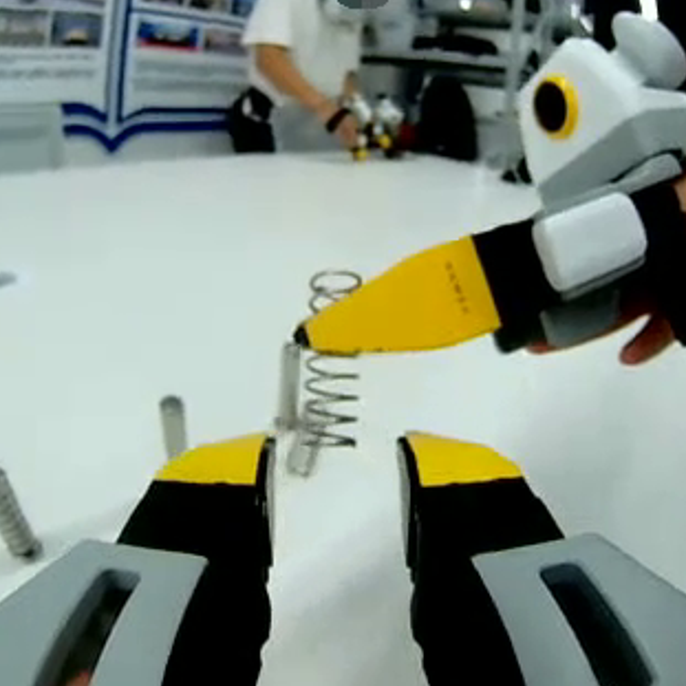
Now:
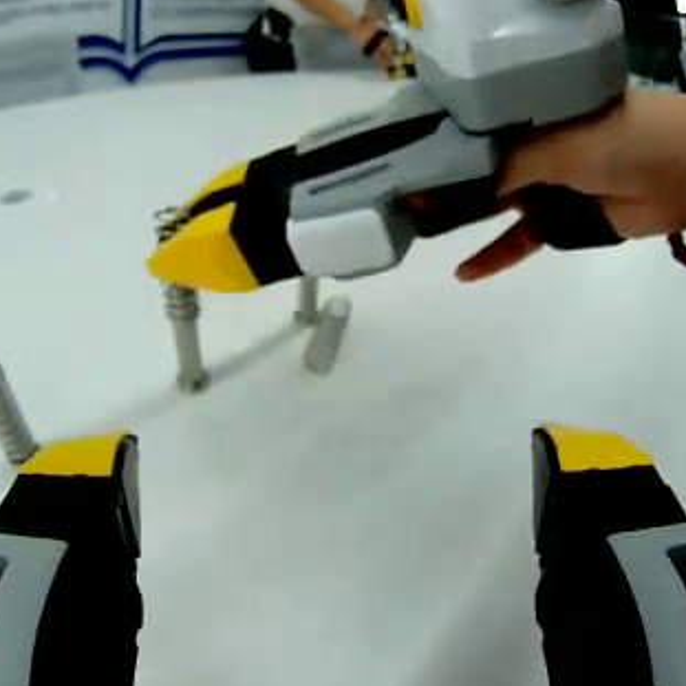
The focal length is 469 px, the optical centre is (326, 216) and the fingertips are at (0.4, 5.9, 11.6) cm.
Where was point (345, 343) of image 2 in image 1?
[325, 446]
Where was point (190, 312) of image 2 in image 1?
[179, 419]
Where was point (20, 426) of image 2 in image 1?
[22, 525]
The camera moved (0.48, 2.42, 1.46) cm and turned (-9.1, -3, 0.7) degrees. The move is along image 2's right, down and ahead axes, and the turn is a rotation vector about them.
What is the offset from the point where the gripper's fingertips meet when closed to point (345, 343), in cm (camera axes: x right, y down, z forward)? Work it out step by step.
Same point in image 1: (325, 446)
Lens distortion: too large to triangulate
Depth ≈ 25.6 cm
Right of the camera ≈ 1.0 cm
Down from the camera ≈ 7.1 cm
From the fingertips = (right, down, depth) − fingertips = (1.0, 7.1, 25.6) − (0.4, 5.9, 11.6) = (0.6, 1.2, 14.0) cm
Between the fingers? no
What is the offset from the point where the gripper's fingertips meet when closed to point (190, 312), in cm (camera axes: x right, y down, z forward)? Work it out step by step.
Same point in image 1: (179, 419)
Lens distortion: too large to triangulate
Depth ≈ 19.5 cm
Right of the camera ≈ -5.9 cm
Down from the camera ≈ 4.2 cm
From the fingertips = (right, down, depth) − fingertips = (-5.9, 4.2, 19.5) − (0.4, 5.9, 11.6) = (-6.3, -1.7, 7.9) cm
Between the fingers? no
